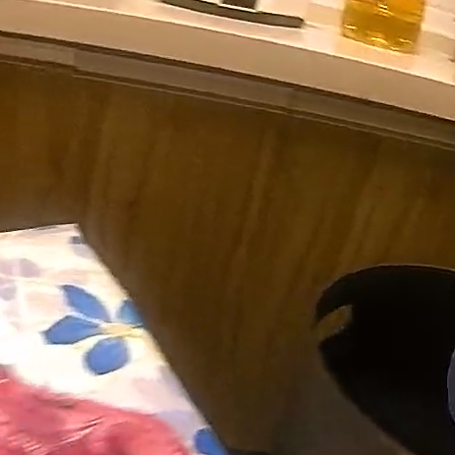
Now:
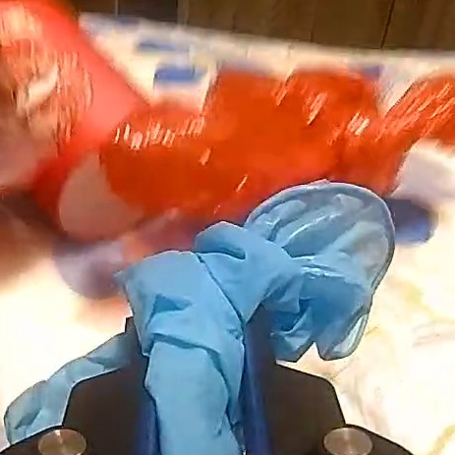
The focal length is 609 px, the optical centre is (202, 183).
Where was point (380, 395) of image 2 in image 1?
out of view
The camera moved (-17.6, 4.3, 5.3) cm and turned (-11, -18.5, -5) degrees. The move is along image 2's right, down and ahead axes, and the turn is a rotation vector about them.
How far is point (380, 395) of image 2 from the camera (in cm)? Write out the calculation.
Match in image 1: out of view, so can't triangulate
Estimated depth ≈ 17.4 cm
